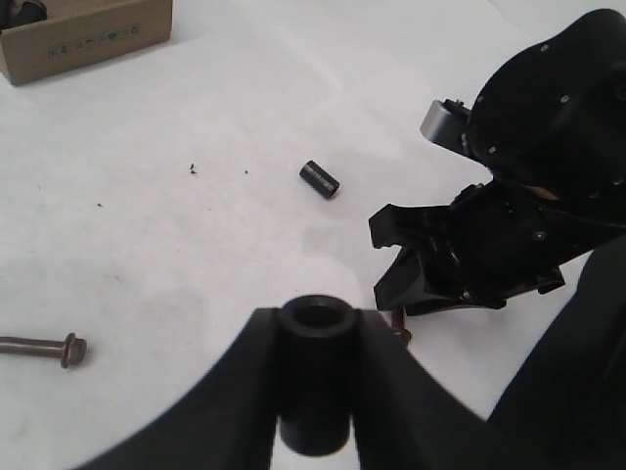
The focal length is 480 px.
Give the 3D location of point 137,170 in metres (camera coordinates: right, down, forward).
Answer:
(-0.134, -0.033, 0.369)

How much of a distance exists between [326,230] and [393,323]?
0.090 m

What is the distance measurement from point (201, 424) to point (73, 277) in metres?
0.277

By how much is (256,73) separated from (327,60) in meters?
0.089

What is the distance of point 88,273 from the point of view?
1.032ft

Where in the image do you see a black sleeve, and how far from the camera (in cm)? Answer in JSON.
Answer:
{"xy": [314, 377], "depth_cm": 10.3}

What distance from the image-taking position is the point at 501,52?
64.4cm

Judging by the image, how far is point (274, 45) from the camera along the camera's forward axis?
0.507m

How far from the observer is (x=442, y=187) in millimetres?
463

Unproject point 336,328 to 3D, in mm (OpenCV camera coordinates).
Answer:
(5, 24, 103)

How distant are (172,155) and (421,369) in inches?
13.24

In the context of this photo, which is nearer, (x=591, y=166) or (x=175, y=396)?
(x=591, y=166)

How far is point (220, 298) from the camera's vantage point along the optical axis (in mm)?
333

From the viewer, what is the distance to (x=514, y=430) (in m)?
0.342

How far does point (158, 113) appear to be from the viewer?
0.408 meters

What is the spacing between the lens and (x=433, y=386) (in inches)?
3.26

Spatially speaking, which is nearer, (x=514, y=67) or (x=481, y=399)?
(x=514, y=67)

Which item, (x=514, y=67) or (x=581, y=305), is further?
(x=581, y=305)
